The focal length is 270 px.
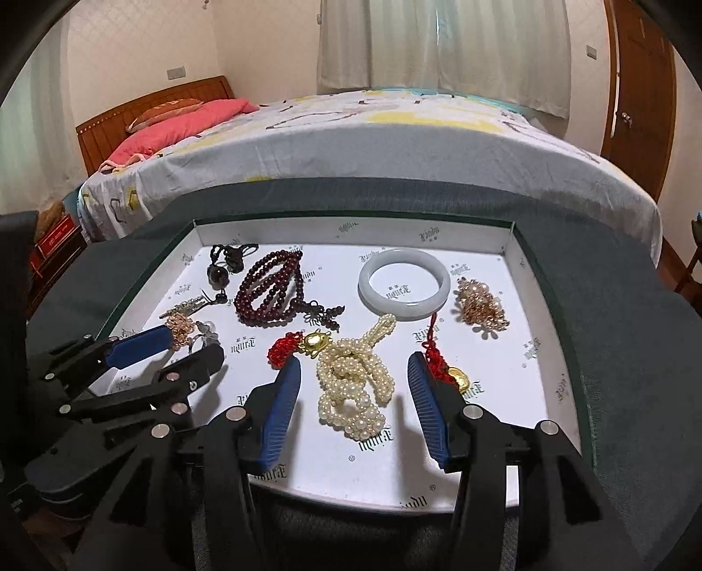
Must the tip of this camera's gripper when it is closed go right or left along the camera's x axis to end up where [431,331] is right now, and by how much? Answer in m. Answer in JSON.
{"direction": "right", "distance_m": 0.048}

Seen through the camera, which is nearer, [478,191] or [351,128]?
[478,191]

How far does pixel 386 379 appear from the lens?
0.145m

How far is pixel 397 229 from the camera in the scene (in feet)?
0.738

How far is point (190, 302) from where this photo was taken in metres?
0.199

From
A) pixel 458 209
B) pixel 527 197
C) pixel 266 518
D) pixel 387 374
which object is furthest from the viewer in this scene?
pixel 527 197

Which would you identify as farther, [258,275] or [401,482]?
[258,275]

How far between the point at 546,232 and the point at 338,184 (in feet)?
0.975

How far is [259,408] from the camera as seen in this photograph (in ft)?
0.262

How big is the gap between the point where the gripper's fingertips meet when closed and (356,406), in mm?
24

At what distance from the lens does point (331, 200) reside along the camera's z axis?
341mm

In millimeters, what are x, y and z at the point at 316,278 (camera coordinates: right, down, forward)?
(-30, -13, 213)

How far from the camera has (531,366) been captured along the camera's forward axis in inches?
5.51

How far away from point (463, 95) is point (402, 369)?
1733 mm

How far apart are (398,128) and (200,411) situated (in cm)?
43.3

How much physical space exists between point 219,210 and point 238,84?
2.035 m

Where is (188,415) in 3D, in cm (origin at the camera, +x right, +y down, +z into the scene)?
(-6.2, 4.6, 8.0)

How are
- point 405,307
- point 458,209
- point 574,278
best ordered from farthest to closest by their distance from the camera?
point 458,209 > point 574,278 > point 405,307

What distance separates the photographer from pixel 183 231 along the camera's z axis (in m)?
0.239

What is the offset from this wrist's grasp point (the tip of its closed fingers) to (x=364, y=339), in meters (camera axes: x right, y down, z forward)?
(0.005, -0.008, 0.037)

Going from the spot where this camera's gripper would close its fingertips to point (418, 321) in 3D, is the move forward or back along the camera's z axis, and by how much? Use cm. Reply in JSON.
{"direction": "forward", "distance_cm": 4.7}

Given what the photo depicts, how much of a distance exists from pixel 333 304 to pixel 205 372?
10.1cm

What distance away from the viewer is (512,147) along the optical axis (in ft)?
1.028

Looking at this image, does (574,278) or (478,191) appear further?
(478,191)

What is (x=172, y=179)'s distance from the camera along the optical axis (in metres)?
0.531

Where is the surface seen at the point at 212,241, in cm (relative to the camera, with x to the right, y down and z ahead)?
(-15.7, -5.8, 26.4)

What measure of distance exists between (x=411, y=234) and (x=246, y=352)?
0.532ft
